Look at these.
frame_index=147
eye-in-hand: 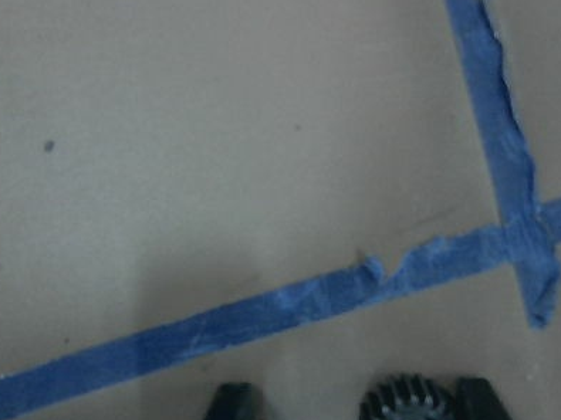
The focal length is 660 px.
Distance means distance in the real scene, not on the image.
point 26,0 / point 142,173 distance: 4 cm
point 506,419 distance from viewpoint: 13 cm
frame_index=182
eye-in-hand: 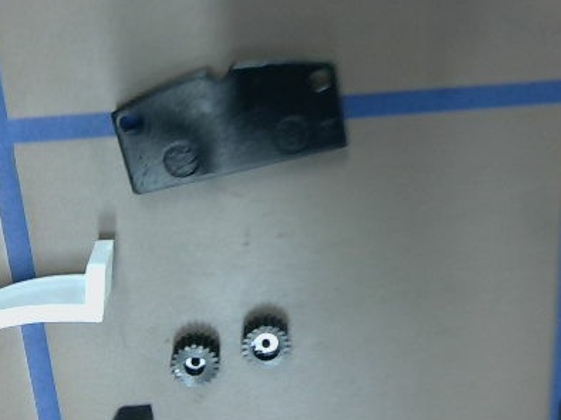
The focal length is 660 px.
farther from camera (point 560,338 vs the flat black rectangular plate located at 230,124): point 560,338
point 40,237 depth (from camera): 28 cm
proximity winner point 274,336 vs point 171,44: point 171,44
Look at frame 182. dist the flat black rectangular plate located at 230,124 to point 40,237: 10 cm
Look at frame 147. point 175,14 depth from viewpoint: 13 cm
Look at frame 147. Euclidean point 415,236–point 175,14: 7 cm
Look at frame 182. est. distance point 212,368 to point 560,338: 17 cm
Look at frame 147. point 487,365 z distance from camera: 15 cm
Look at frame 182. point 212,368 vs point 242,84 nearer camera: point 242,84
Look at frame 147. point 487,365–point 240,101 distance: 8 cm
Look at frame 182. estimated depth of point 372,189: 28 cm
